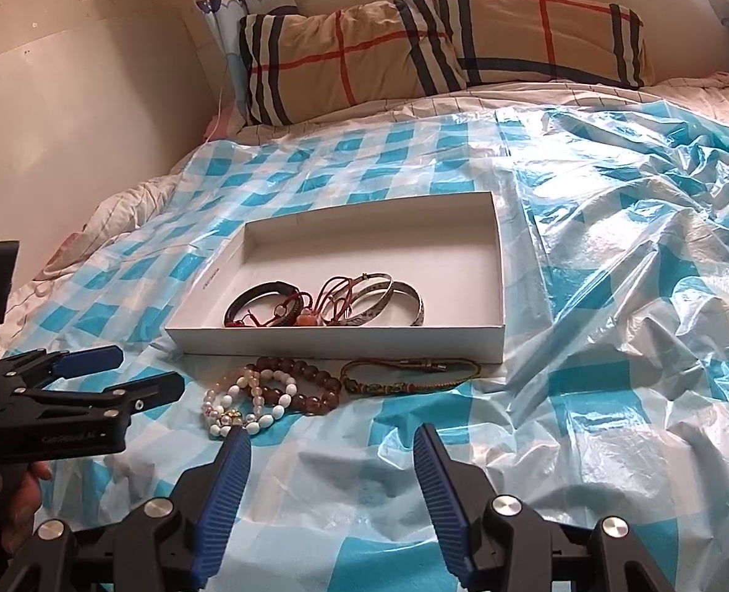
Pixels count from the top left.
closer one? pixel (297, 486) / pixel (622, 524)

pixel (622, 524)

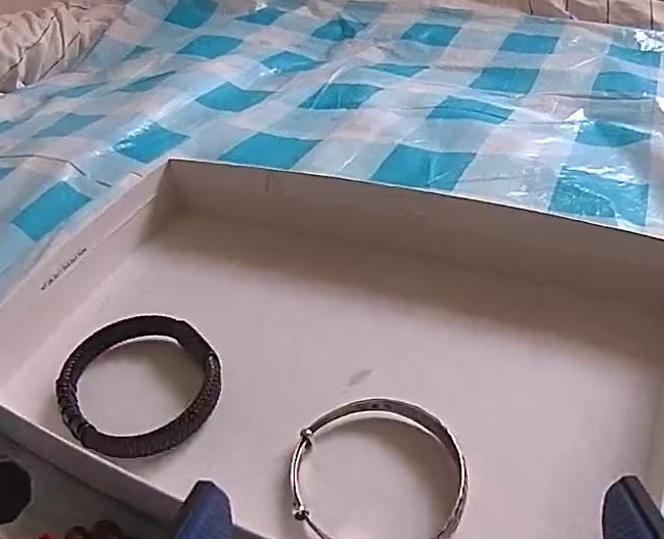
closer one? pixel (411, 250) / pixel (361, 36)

pixel (411, 250)

